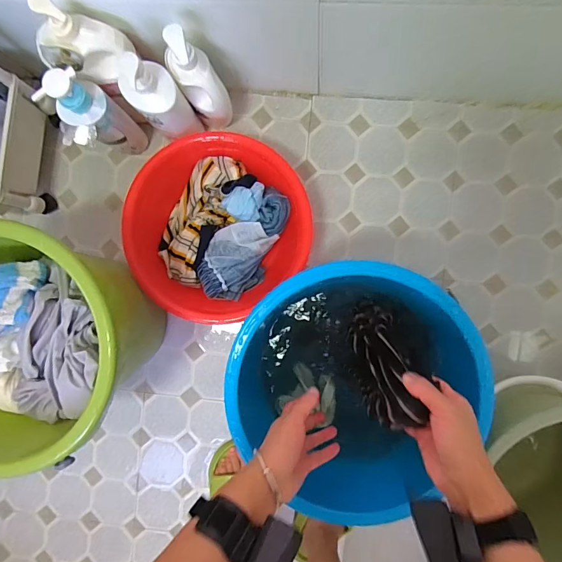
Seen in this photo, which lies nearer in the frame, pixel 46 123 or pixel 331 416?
pixel 331 416

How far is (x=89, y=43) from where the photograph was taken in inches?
22.15

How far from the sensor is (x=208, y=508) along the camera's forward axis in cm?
36.3

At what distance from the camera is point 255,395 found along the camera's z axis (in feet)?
1.860

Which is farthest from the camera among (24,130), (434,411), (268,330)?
(24,130)

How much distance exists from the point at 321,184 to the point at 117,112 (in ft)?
1.294

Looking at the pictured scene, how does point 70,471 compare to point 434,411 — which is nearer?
point 434,411

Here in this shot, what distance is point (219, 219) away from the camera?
0.775 m

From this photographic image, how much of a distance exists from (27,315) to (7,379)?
0.448ft

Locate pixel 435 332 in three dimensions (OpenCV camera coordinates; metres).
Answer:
(0.223, 0.075, 0.555)

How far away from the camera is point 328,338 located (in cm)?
60.0

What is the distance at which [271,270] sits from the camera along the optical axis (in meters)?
0.777

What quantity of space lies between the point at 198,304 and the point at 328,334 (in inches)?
10.92

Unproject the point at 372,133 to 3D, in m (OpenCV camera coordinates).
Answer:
(0.185, -0.298, 0.777)

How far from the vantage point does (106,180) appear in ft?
2.660

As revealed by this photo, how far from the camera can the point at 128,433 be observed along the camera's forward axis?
833 mm

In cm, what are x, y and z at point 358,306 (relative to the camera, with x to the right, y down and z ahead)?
(11.8, 3.8, 58.7)

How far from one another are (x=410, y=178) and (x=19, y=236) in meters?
0.678

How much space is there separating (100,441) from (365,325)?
2.095ft

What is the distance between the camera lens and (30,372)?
0.568 metres

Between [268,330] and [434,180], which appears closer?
[268,330]

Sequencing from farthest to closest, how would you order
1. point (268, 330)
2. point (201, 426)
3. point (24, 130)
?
point (201, 426), point (24, 130), point (268, 330)

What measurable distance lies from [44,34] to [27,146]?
21.3 cm
